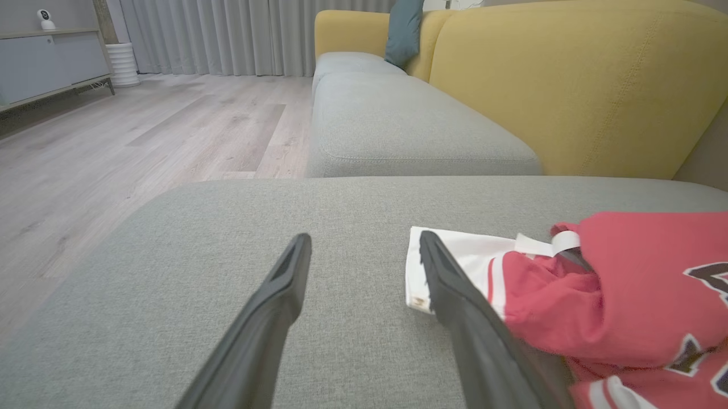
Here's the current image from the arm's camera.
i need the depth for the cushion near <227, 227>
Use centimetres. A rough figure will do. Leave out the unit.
31
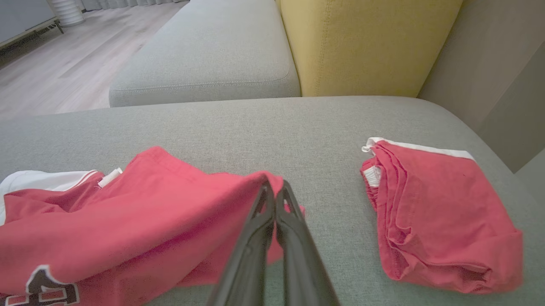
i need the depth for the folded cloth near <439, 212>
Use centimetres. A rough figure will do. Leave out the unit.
20
